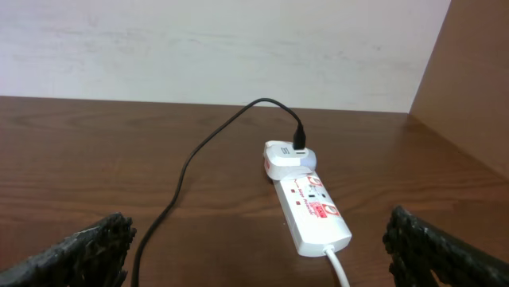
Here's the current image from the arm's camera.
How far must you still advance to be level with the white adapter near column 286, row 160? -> 23 cm
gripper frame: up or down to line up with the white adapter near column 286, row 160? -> down
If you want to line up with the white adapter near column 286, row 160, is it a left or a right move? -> right
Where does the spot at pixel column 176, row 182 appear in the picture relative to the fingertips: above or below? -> above
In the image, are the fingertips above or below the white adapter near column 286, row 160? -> below
